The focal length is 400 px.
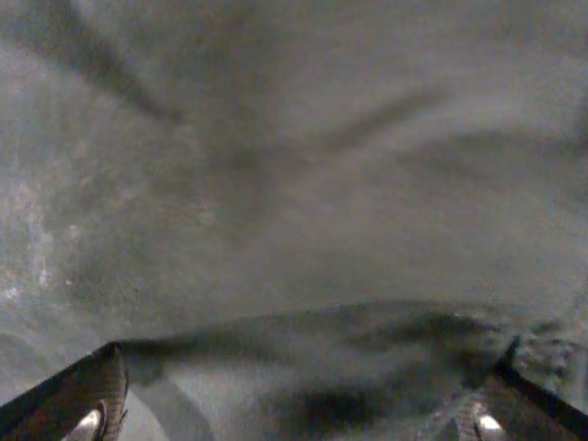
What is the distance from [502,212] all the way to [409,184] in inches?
0.83

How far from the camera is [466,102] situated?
0.267 feet

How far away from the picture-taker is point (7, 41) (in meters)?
0.089

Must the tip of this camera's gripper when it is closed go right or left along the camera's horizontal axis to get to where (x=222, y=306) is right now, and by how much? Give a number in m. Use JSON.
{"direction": "left", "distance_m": 0.018}

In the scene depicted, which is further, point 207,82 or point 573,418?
point 207,82

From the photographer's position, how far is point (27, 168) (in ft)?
0.314

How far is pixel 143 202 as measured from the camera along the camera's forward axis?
0.096 meters

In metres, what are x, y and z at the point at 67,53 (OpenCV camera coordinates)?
(-0.050, -0.037, 0.087)

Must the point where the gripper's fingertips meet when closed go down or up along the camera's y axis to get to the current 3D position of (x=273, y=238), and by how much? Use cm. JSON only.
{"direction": "up", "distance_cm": 3.0}

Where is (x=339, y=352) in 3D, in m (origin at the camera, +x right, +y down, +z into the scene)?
(0.011, 0.032, 0.097)

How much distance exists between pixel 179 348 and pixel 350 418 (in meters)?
0.048

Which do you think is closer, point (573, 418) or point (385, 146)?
point (573, 418)

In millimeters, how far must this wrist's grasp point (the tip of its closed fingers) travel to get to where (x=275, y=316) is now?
12

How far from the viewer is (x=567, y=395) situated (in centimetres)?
9.4

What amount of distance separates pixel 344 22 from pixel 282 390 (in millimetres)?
87

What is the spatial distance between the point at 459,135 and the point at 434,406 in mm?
66

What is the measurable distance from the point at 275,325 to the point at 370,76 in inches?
2.41

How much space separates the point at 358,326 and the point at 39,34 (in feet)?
0.320

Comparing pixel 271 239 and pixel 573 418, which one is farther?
pixel 271 239

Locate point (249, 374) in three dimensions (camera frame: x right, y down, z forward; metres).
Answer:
(-0.011, 0.039, 0.102)

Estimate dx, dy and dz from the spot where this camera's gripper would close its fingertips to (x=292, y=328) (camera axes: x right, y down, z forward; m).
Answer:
(-0.001, -0.008, 0.002)

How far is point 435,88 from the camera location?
81 millimetres

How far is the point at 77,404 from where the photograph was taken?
0.073m

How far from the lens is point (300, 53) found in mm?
82

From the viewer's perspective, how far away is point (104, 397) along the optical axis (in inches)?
3.27
